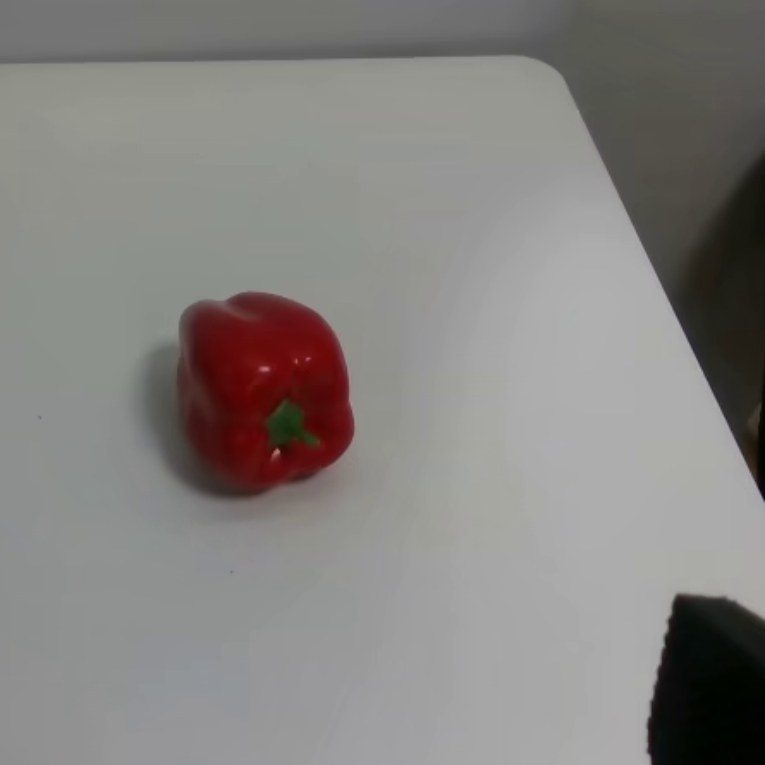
**How far in front of the tool tip does the lobed red pepper at (x=265, y=415) sit along the gripper's axis, ignoring sideways offset in centimetres?**
29.0 centimeters

